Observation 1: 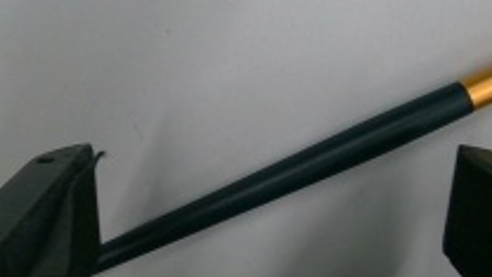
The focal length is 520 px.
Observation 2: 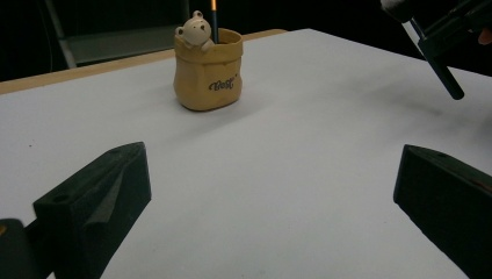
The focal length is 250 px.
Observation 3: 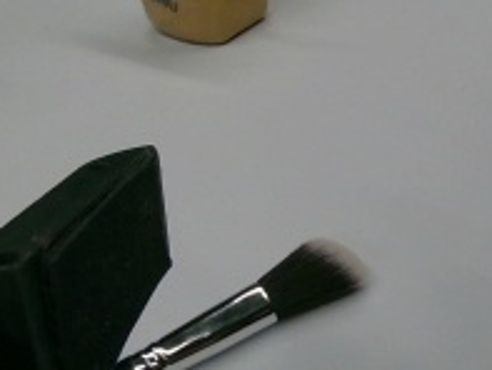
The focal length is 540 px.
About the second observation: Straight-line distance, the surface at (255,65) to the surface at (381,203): 12.0 inches.
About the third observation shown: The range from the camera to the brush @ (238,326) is 7.3 inches.
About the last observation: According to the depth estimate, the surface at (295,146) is 10.3 inches from the camera.
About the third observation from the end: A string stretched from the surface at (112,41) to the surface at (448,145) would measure 3.1 inches.
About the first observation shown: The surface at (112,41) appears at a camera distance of 4.4 inches.
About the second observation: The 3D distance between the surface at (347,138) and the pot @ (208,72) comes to 6.7 inches.
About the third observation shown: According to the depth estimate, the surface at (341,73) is 11.9 inches from the camera.
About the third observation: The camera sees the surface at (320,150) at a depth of 10.1 inches.
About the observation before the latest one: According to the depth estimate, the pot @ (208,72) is 10.8 inches from the camera.
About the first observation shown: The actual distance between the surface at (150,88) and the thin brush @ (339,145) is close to 1.7 inches.
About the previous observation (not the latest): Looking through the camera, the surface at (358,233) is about 7.2 inches away.
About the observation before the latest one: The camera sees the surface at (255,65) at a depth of 17.1 inches.
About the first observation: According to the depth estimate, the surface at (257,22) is 4.4 inches from the camera.
